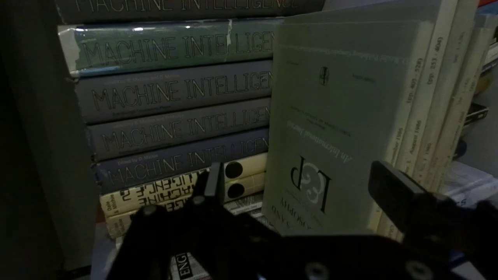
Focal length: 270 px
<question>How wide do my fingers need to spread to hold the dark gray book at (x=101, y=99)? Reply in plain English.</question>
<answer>41 mm</answer>
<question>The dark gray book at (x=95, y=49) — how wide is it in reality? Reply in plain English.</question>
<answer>Around 41 mm across.</answer>
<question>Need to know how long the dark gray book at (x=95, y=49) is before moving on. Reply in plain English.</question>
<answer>I'd put the dark gray book at (x=95, y=49) at 193 mm.</answer>
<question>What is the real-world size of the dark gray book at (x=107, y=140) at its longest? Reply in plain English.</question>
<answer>Estimated 194 mm.</answer>
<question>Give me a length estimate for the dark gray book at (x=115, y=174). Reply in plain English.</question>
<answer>It comes to about 196 mm.</answer>
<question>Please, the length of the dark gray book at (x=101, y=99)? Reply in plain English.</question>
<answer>I'd say 193 mm.</answer>
